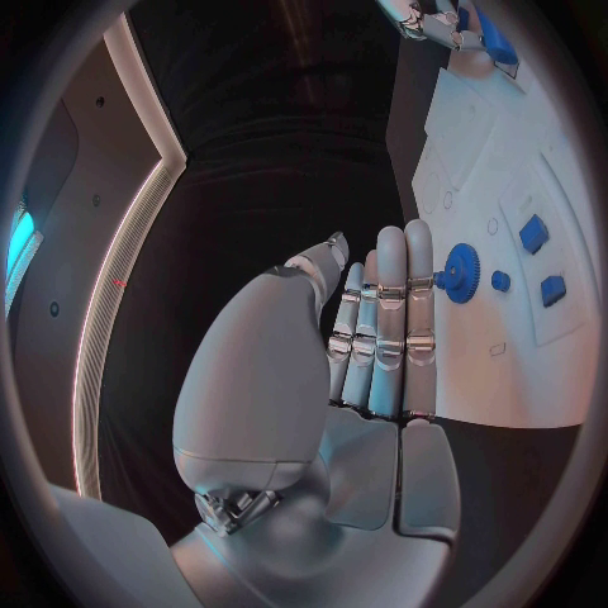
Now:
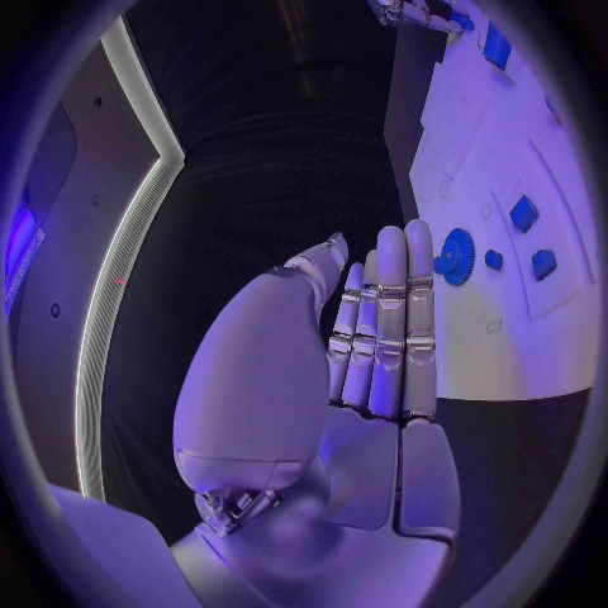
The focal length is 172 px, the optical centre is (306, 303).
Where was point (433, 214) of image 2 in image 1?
[437, 226]
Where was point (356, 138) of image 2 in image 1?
[358, 144]
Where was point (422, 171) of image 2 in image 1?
[425, 180]
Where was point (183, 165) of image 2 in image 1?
[184, 167]
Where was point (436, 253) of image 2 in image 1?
[438, 265]
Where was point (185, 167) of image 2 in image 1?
[186, 170]
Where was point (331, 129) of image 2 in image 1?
[333, 135]
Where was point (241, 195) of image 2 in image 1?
[242, 199]
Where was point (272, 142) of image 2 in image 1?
[274, 146]
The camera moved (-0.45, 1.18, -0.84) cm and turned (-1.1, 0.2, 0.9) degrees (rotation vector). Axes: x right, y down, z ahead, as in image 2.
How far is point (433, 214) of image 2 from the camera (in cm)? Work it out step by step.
Same point in image 1: (437, 226)
Lens distortion: too large to triangulate
Estimated depth ≈ 22.7 cm
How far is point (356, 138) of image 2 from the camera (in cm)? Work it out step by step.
Same point in image 1: (358, 144)
Lens distortion: too large to triangulate
Estimated depth ≈ 85.8 cm
